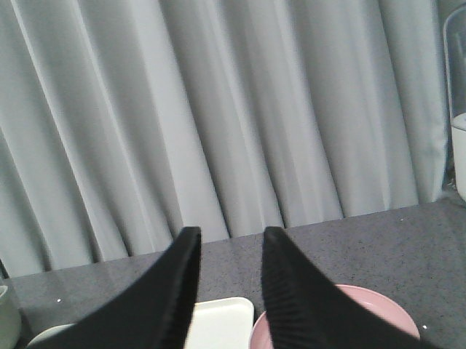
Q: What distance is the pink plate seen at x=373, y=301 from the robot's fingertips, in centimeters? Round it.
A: 44 cm
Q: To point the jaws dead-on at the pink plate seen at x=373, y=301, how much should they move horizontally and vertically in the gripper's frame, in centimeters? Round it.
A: 19 cm to the right, 27 cm down
